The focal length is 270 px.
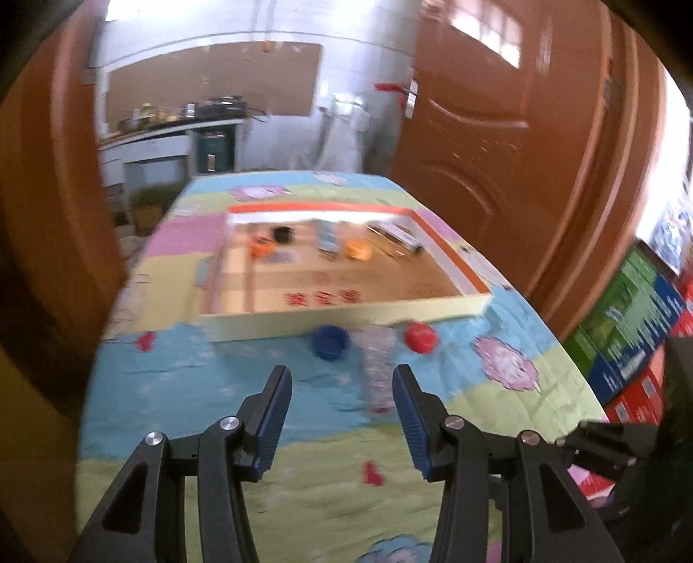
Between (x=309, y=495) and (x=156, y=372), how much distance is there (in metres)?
0.153

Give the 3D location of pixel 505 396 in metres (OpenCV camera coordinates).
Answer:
(0.152, 0.089, 0.207)

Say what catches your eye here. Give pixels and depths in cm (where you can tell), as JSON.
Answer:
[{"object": "patterned bench", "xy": [173, 380], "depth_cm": 17.3}, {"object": "red cap", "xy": [420, 337], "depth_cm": 23.5}, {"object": "blue cap", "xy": [331, 341], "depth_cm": 22.1}, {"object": "clear plastic tube", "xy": [379, 368]}, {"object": "shallow box", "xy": [442, 255], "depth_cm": 35.7}]

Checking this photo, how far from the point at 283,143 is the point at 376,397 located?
2109mm

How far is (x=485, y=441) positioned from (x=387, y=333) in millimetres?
182

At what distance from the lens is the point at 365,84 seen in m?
1.625

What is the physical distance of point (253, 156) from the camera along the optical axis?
1.743 metres

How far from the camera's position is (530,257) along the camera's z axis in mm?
545

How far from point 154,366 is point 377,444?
0.188m

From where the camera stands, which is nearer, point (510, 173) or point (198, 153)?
point (510, 173)

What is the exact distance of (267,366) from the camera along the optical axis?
20.4 centimetres

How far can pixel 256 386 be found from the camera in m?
0.188

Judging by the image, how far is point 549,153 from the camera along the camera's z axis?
0.412 m

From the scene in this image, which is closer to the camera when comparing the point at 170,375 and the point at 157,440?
the point at 157,440

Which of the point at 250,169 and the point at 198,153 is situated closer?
the point at 198,153

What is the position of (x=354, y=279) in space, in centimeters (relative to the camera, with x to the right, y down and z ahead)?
(1.2, -2.6, 29.8)

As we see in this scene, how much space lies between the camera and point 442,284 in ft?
1.059

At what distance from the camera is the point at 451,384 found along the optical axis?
0.697 feet
